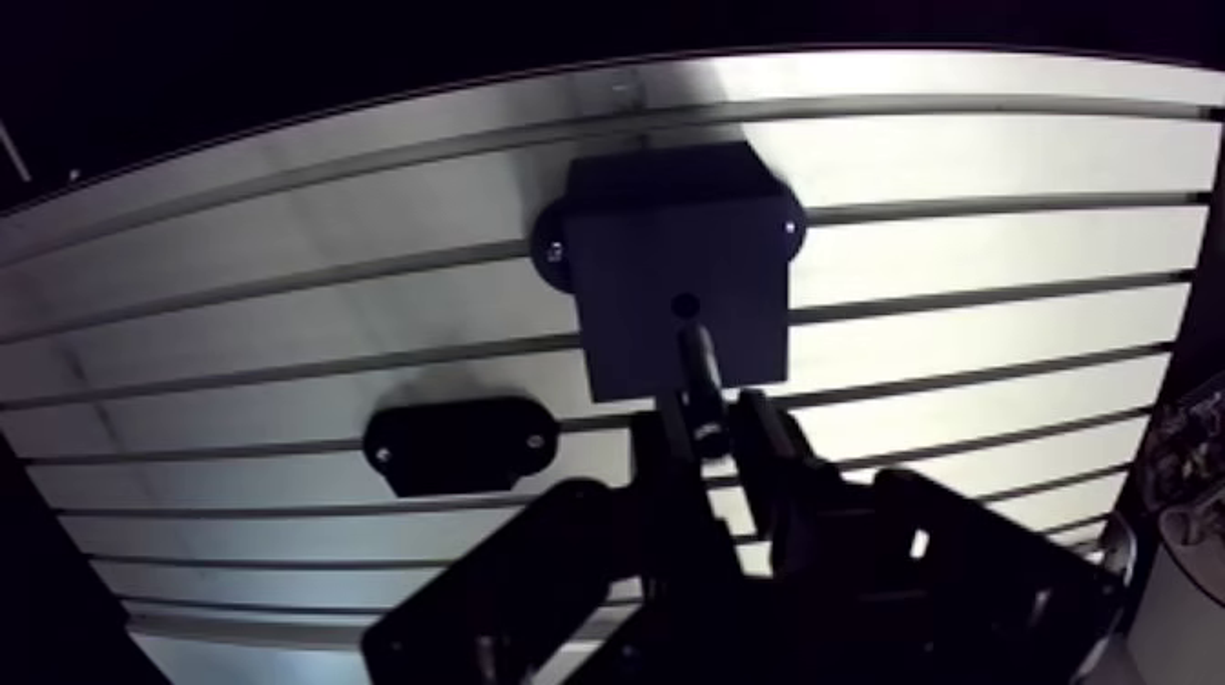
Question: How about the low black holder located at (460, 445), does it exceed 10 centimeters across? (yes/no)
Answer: No

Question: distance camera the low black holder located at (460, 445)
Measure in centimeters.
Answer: Around 34.6 centimeters

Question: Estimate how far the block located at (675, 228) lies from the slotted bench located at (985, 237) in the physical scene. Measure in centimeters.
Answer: Around 17.8 centimeters

